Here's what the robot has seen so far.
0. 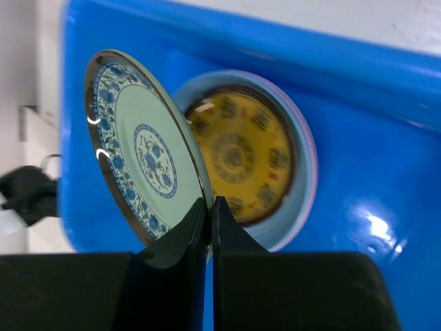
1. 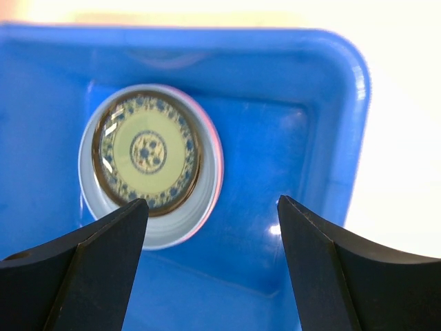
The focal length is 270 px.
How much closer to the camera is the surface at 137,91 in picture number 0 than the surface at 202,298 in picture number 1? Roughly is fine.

16 cm

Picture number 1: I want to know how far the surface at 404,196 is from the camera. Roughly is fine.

28 cm

